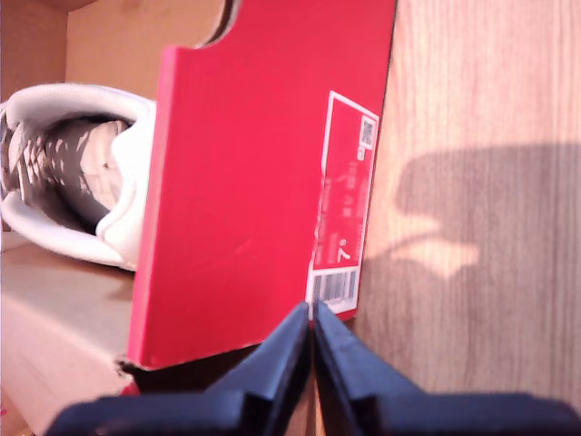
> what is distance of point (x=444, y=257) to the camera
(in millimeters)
Estimated at 170 millimeters.
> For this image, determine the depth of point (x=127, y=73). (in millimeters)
About 316 millimeters from the camera.
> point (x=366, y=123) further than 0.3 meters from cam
no
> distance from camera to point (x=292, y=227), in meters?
Looks like 0.141 meters.
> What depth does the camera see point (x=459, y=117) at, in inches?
Point (x=459, y=117) sits about 6.6 inches away.
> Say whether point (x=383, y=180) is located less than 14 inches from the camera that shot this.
yes
